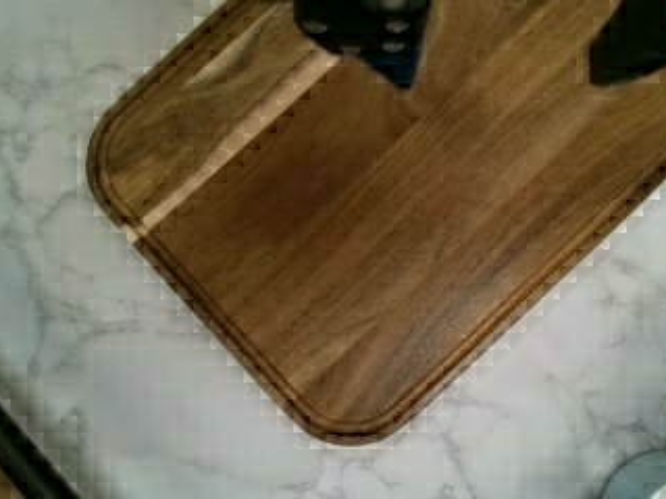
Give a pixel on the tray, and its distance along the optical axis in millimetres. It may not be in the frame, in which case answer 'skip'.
(396, 219), 451 mm
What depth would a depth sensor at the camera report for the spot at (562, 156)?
Looks like 446 mm.
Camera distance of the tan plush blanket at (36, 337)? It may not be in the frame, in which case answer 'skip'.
skip
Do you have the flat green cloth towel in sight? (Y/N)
N
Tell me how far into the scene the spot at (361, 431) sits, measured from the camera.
Roughly 436 mm.
